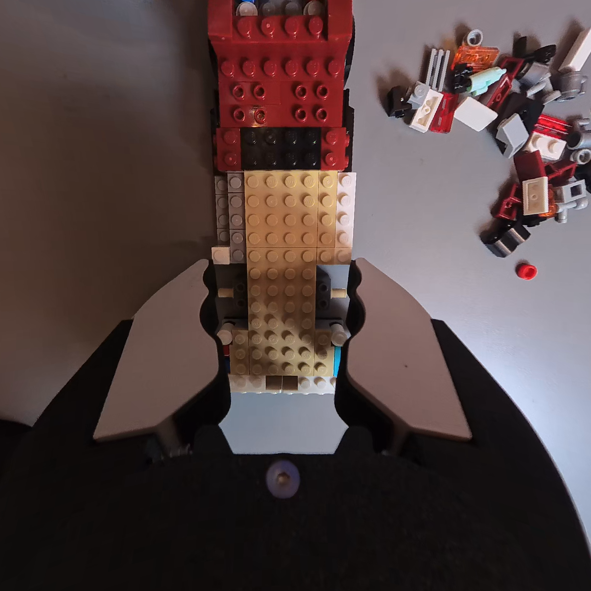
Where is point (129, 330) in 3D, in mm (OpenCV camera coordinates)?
(-51, 10, 85)

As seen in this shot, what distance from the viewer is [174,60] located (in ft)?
0.400

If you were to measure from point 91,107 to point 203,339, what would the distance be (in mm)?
132

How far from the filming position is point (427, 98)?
4.97 inches

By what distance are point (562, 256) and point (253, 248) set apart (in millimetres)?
158

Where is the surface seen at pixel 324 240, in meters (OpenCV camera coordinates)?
(0.012, -0.025, 0.125)

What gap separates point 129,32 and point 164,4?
0.066ft

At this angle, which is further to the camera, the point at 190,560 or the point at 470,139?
the point at 470,139

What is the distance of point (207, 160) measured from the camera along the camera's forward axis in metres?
0.135

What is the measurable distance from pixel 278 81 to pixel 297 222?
0.177 ft

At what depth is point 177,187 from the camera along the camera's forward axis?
0.451ft

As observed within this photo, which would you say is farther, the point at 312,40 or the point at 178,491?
the point at 312,40

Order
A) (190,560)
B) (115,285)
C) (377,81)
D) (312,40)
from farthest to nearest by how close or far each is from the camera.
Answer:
(115,285) → (377,81) → (312,40) → (190,560)

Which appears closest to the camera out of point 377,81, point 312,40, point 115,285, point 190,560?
point 190,560

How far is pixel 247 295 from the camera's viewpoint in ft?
0.467

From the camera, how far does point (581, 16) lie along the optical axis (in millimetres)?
122

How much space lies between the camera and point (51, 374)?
0.164 m

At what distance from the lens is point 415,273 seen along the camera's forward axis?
15.3 centimetres

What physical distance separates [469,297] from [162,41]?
196 millimetres

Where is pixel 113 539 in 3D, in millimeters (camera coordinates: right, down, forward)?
(-28, 36, 44)

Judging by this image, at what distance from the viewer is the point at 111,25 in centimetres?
11.7

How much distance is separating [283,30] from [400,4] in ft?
0.219

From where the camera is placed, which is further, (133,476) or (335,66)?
(335,66)
